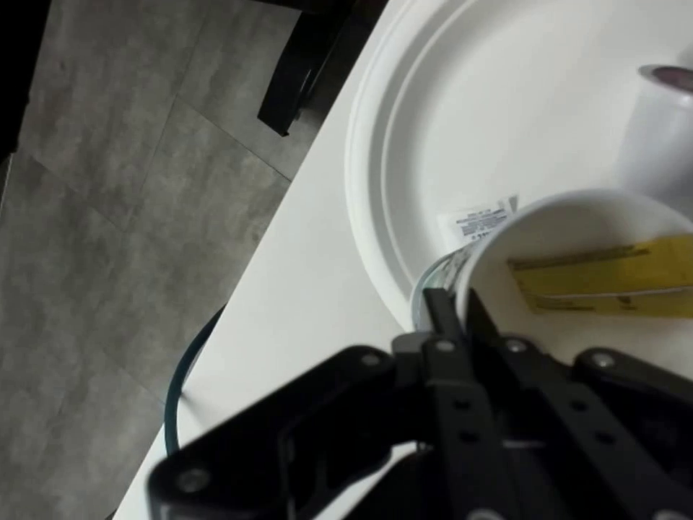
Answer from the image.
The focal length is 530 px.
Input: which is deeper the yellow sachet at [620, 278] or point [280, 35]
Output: point [280, 35]
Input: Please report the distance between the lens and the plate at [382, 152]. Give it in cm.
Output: about 27.0 centimeters
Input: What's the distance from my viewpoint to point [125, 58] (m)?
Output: about 1.345 meters
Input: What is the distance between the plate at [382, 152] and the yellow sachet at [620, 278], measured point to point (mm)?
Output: about 130 millimeters
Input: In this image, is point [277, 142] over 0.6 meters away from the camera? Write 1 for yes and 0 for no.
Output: 1
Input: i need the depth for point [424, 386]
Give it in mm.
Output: about 109 millimeters
